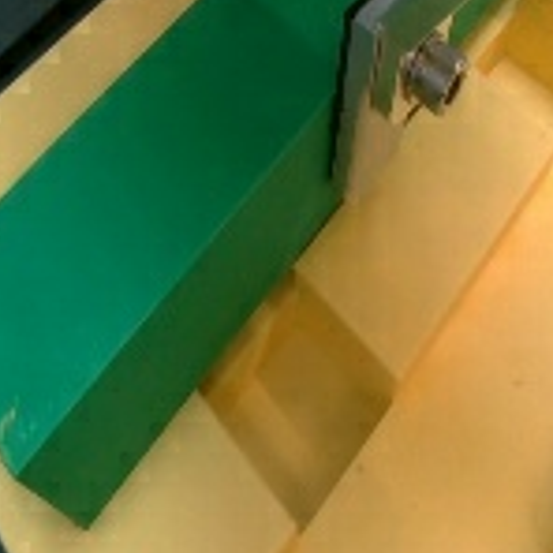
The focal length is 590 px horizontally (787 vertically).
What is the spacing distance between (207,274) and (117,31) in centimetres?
9.5

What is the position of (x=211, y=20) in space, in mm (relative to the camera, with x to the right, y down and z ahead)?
(-15, -44, 131)

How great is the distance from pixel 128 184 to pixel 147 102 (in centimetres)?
1.6

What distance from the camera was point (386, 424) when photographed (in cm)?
14.0

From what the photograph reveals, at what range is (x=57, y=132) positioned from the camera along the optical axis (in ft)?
0.552

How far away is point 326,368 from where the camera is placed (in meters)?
0.162

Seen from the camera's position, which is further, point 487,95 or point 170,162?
point 487,95

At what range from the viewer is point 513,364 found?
0.471 feet

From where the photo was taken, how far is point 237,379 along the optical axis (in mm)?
154

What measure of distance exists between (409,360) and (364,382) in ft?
0.059

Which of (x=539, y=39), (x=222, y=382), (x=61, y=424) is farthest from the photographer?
(x=539, y=39)

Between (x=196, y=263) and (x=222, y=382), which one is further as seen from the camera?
(x=222, y=382)

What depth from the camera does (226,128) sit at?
0.391ft

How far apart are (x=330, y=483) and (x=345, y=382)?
0.067ft

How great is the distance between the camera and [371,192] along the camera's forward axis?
0.505 ft

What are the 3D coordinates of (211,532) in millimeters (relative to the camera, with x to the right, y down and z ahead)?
(-14, 41, 127)

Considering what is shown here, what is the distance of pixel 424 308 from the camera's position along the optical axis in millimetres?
142

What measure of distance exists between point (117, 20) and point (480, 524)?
14.9 cm

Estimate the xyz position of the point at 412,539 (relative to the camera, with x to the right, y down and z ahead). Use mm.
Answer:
(29, 43, 131)

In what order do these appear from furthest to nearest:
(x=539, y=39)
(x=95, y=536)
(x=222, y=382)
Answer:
(x=539, y=39)
(x=222, y=382)
(x=95, y=536)

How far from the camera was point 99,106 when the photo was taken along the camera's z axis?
0.121 meters

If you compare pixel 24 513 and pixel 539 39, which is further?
pixel 539 39

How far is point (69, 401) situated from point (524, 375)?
0.341ft
